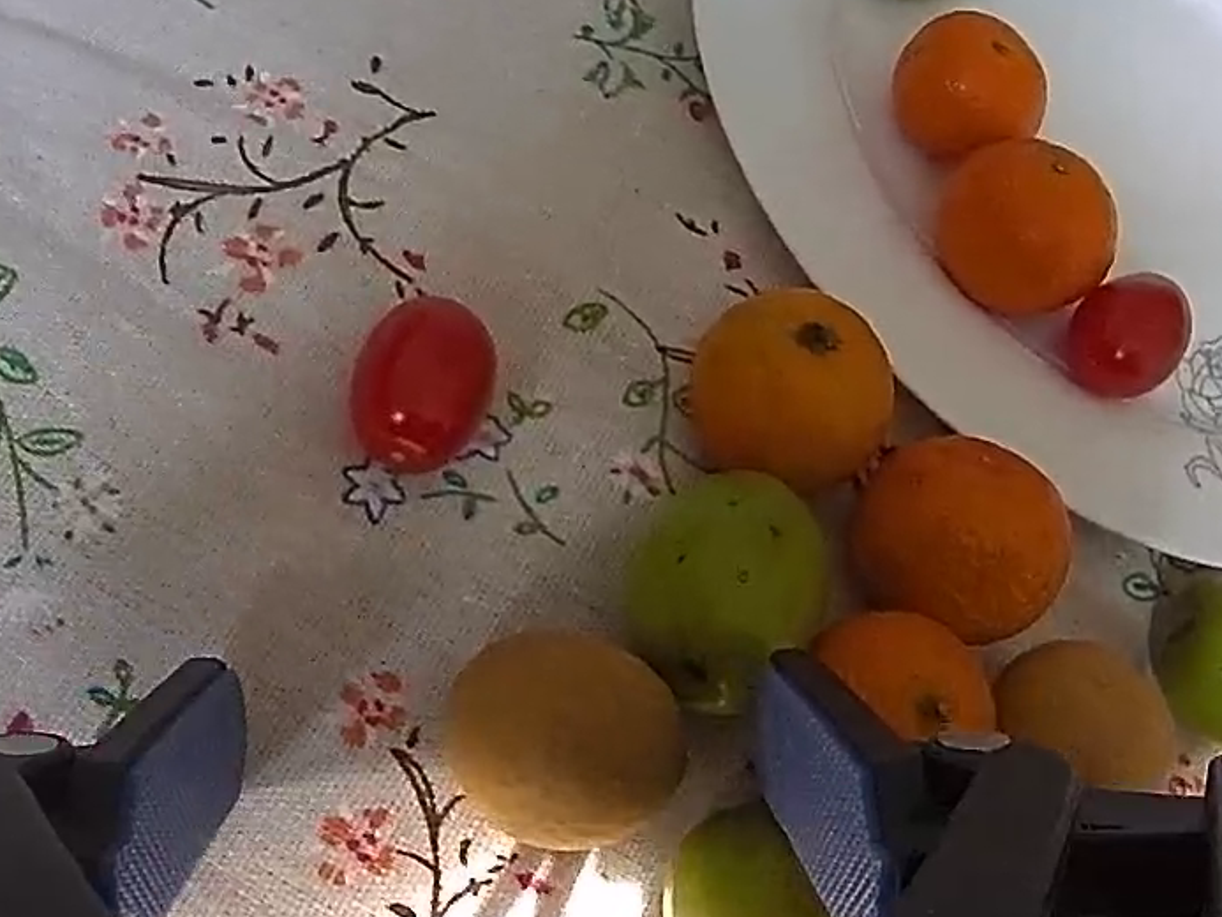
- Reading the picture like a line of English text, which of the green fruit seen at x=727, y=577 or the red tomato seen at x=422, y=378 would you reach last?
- the green fruit
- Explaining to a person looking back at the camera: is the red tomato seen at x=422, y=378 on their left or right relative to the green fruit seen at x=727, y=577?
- right
